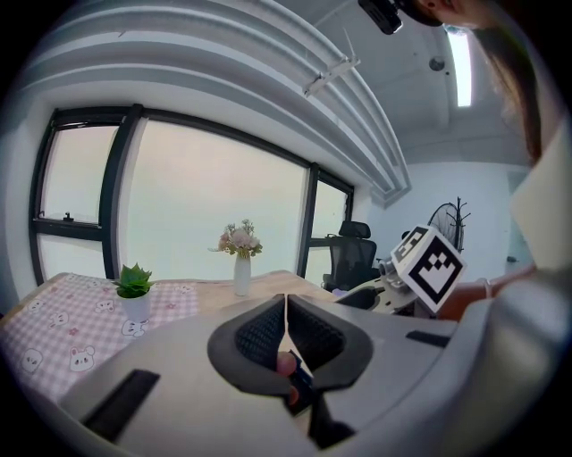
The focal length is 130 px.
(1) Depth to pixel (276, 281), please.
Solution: 29.8 in
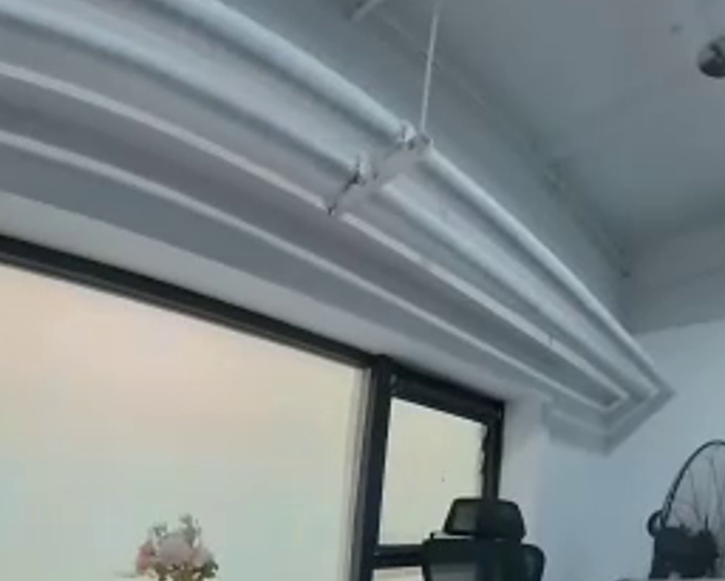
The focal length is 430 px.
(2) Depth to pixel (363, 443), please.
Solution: 69.5 in
